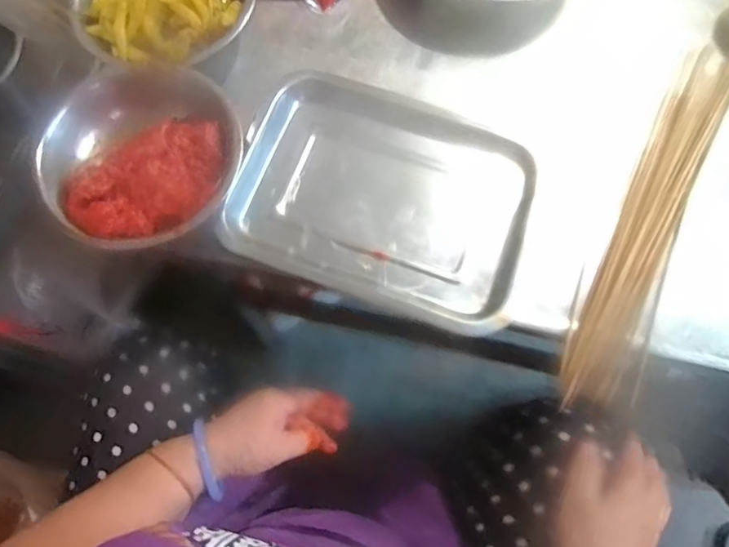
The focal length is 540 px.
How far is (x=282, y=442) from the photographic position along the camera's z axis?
0.475 meters

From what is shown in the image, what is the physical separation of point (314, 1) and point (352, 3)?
3.7 cm

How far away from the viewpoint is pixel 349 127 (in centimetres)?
49.2

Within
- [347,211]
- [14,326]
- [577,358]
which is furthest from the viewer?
[14,326]

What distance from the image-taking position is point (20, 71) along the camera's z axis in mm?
557

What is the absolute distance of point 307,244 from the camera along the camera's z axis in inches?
18.00

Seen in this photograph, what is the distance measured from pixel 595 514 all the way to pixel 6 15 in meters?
0.616

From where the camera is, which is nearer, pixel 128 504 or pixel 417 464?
pixel 128 504

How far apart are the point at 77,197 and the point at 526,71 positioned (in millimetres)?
418

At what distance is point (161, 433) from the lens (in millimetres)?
486

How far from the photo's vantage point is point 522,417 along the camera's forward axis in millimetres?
508

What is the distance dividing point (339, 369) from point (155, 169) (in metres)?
0.603

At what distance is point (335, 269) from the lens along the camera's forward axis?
0.449 metres

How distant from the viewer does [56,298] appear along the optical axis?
0.706 meters

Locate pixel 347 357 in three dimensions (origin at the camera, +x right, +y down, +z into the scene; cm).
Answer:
(-3.1, 14.8, 96.2)

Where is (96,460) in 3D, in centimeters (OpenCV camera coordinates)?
(-23.6, 16.4, 46.7)

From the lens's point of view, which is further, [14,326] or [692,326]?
[14,326]

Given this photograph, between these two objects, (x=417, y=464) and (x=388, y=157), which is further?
(x=417, y=464)

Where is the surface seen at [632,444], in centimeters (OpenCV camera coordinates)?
(22.7, 14.6, 47.7)

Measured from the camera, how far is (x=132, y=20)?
1.529 ft

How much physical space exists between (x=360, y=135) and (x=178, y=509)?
1.161 feet

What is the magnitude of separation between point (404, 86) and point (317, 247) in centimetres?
17.8

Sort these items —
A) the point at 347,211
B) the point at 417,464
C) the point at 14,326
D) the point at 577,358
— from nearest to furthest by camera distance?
1. the point at 577,358
2. the point at 347,211
3. the point at 14,326
4. the point at 417,464
